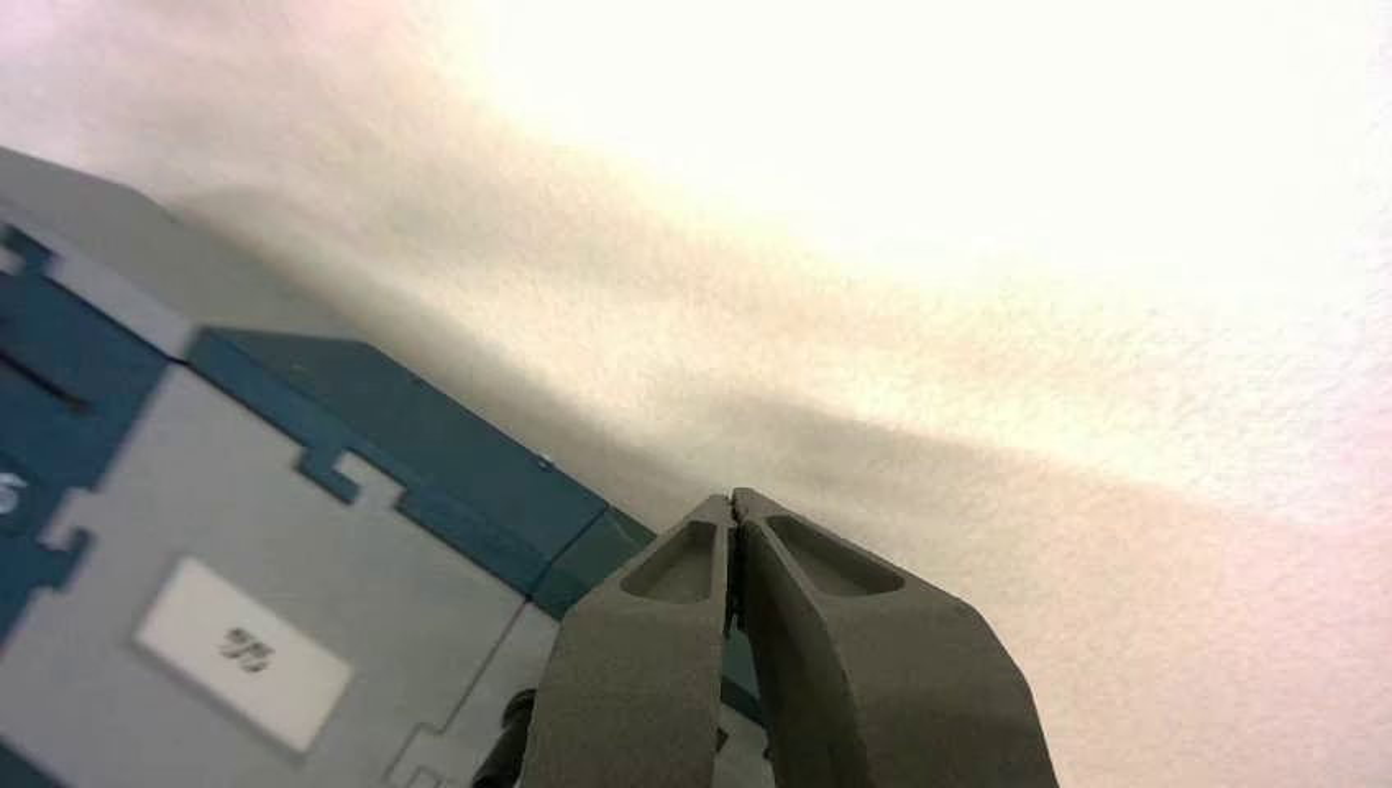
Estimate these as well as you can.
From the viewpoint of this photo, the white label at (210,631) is 16.5 cm away.
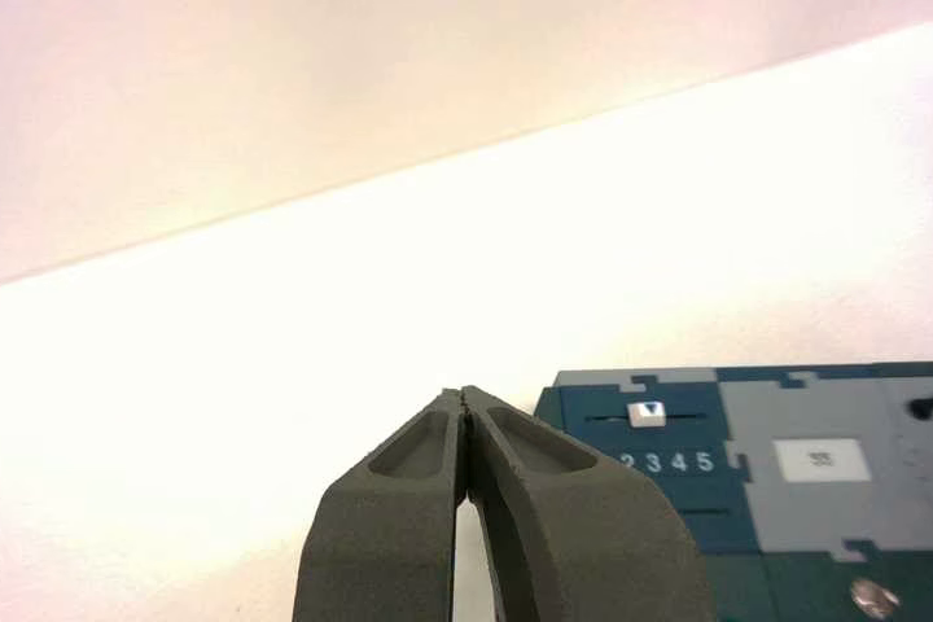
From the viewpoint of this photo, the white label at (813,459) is 33.8 cm away.
